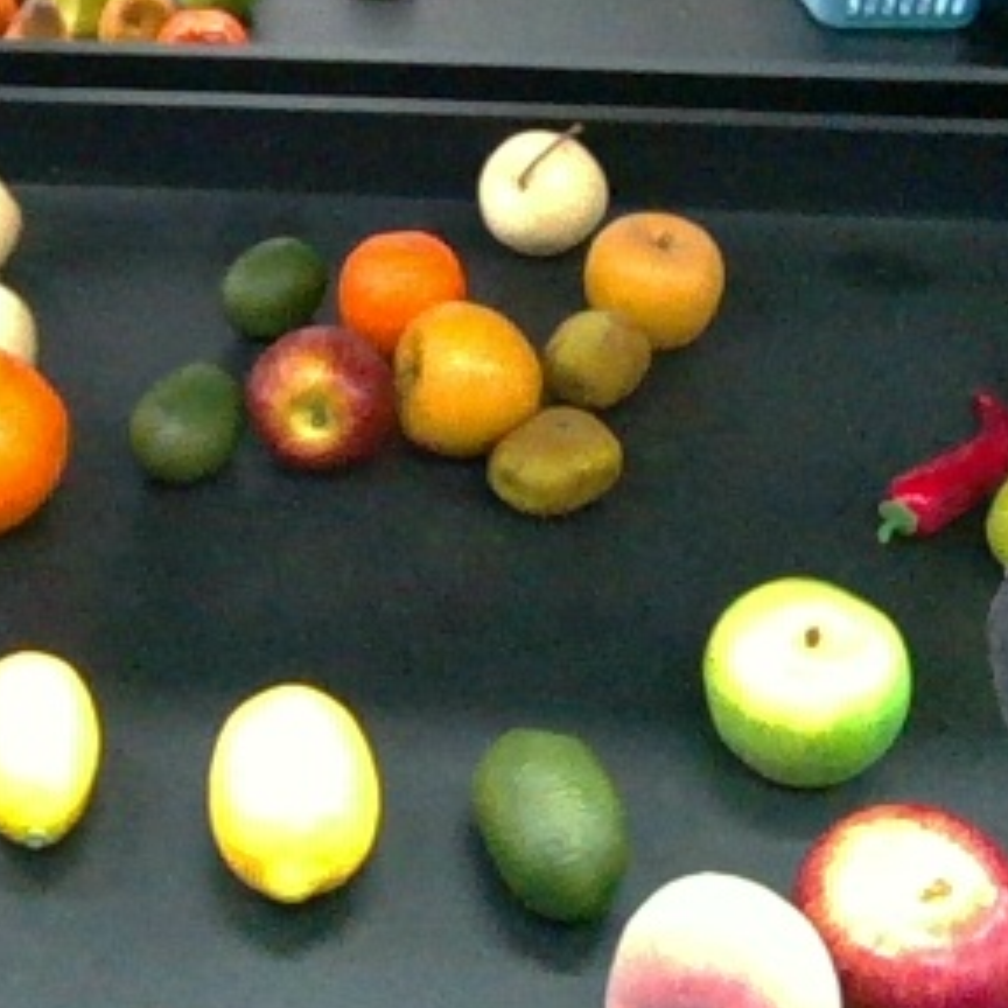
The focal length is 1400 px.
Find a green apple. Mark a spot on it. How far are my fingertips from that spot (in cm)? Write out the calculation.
Where the fingertips would meet: at (412, 617), depth ≈ 10.0 cm
Green apple: at (810, 680), depth ≈ 56.9 cm
Ahead = object depth − fingertip depth = 56.9 − 10.0 = 46.9 cm
Right of the fingertips ≈ 20.0 cm
Down from the fingertips ≈ 13.2 cm
Straight-line distance = √(ahead² + right² + down²) = √(46.9² + 20.0² + 13.2²) = 52.7 cm
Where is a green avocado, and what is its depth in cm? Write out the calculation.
Position in the image: (547, 824)
Opposite edges: (549, 729), (549, 918)
Size in the image = 918 − 729 = 189 px
True size ≈ 7.0 cm
Distance = focal length × true size / size in the image = 1400 × 7.0 / 189 = 51.9 cm
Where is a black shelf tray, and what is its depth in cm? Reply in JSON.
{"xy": [862, 358], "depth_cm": 87.9}
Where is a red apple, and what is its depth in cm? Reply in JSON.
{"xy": [932, 929], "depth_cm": 46.6}
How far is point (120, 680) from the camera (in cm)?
64.4
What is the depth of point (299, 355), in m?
0.758
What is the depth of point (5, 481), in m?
0.697
